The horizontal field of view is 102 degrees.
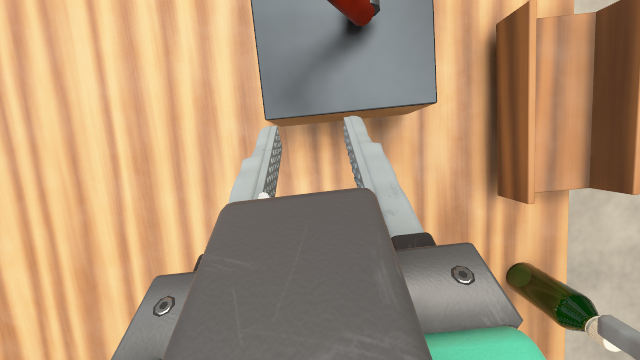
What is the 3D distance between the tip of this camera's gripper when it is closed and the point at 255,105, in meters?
0.226

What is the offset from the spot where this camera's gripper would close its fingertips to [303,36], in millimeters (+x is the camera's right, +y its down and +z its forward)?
(-10, -106, 80)

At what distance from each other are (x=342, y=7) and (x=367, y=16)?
0.033 m

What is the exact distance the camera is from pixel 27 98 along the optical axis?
36.5 cm

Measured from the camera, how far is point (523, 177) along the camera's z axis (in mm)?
302

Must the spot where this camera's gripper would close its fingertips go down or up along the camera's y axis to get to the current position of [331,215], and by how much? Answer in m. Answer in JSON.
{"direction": "down", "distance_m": 0.036}

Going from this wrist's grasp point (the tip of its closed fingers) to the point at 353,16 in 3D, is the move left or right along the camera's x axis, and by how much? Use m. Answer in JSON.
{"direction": "right", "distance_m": 0.032}

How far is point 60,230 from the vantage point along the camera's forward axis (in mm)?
390

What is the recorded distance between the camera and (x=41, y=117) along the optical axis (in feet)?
1.208

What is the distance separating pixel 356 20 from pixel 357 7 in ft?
0.056

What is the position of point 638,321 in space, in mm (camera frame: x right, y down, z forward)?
(1532, 681, 1247)

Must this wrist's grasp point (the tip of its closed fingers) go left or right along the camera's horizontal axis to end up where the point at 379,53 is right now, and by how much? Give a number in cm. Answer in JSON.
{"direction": "right", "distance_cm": 6.2}

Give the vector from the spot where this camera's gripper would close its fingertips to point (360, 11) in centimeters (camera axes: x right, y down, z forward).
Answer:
(3.7, -10.2, 3.7)

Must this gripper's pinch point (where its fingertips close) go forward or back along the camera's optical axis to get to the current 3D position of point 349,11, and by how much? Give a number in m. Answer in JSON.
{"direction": "forward", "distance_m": 0.032}

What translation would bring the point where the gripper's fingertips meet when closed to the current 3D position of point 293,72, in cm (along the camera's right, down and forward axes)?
(-2.0, -7.4, 8.4)

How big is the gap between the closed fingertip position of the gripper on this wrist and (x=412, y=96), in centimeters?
13.7

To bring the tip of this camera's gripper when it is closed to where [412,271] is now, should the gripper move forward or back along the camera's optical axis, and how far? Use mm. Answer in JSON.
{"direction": "back", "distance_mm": 107}

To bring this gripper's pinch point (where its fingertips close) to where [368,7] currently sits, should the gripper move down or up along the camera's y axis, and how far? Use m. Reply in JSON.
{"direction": "up", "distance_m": 0.108}

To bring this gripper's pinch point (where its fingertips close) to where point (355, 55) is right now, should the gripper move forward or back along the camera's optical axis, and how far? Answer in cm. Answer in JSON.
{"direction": "forward", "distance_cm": 8.1}
